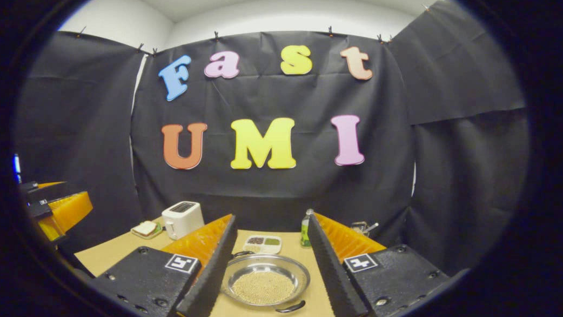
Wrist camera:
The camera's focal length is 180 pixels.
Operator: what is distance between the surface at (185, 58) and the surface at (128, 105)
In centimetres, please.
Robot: 61 centimetres
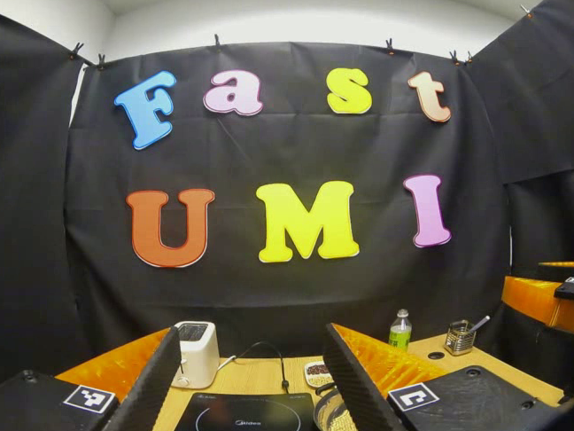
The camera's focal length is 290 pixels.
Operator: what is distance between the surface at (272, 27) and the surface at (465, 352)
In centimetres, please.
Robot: 183 centimetres
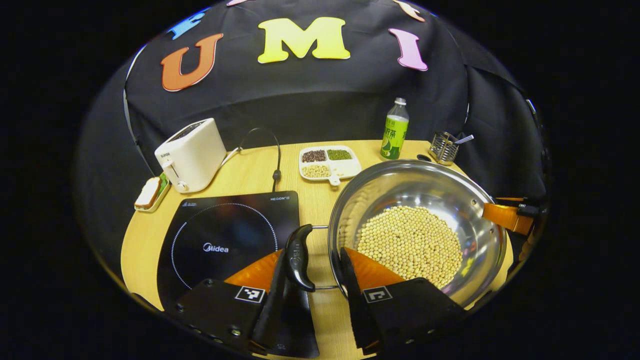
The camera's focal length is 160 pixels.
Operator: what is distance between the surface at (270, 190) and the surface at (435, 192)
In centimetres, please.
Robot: 33 centimetres
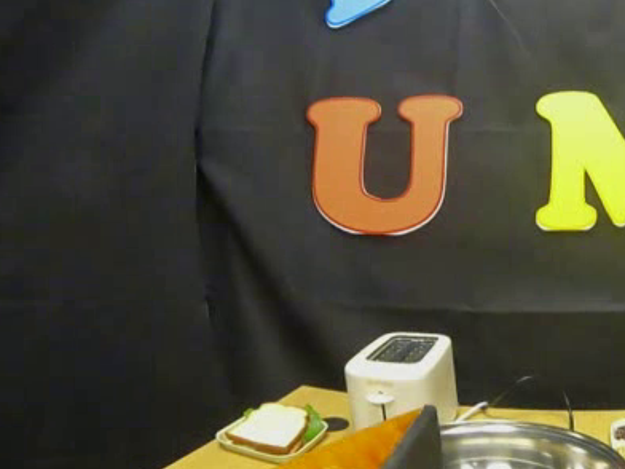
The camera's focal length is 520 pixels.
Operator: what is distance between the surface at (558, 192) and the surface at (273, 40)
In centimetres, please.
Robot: 68 centimetres
